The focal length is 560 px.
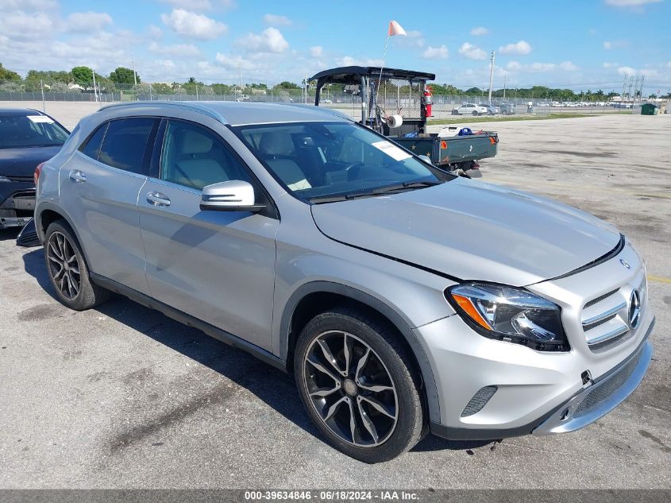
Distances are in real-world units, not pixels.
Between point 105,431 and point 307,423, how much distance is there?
1139mm

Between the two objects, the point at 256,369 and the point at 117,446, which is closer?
the point at 117,446

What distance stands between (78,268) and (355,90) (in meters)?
7.20

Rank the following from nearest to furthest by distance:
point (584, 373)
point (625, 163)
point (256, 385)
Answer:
point (584, 373) < point (256, 385) < point (625, 163)

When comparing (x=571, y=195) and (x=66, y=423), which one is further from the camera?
(x=571, y=195)

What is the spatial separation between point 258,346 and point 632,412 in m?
2.19

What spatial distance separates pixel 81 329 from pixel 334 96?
22737 mm

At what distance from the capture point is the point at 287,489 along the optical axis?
2.68 metres

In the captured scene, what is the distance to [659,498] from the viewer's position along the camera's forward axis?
257 cm

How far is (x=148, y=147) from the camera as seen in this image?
395 cm

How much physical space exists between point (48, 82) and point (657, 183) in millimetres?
45867

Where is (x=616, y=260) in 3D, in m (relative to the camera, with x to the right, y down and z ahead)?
(1.39, 0.04, 2.78)

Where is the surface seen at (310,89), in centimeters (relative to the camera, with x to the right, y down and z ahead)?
(-195, -1285, 4450)

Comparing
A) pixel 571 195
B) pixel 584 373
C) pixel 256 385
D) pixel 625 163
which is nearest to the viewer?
pixel 584 373

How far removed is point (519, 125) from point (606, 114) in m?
37.5

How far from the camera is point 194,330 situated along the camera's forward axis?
4500 mm

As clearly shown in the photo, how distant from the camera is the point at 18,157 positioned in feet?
23.7

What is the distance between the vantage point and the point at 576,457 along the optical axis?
2.87 m

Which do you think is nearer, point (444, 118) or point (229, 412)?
point (229, 412)

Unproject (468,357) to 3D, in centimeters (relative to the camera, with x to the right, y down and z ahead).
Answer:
(55, 44, 233)

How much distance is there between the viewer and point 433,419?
2.51 m

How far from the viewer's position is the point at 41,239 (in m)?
5.10

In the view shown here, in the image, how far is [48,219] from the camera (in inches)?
198
